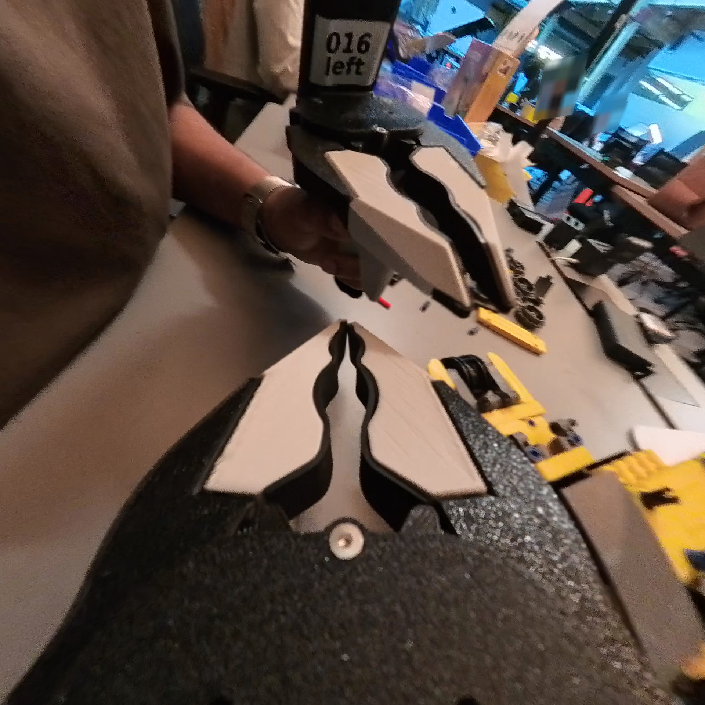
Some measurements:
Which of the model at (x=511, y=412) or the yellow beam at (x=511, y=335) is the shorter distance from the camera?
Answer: model
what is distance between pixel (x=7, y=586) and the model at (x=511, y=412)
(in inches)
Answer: 9.5
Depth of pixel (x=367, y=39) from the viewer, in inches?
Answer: 6.0
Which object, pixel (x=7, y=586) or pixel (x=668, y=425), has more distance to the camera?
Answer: pixel (x=668, y=425)
